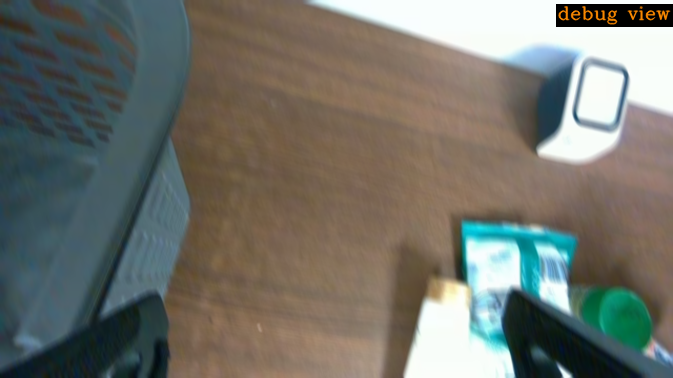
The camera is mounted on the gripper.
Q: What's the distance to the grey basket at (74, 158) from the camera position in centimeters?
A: ~34.8 cm
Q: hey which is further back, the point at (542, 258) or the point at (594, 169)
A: the point at (594, 169)
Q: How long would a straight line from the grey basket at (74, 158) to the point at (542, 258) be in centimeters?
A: ~53.3 cm
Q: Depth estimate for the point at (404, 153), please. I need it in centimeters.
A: ~45.6 cm
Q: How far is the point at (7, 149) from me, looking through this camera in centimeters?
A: ~33.4 cm
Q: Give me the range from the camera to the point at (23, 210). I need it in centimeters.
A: ~32.6 cm
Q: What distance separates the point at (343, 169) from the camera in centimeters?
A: ~43.3 cm
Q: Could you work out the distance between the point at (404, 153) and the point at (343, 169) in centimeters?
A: ~8.8 cm
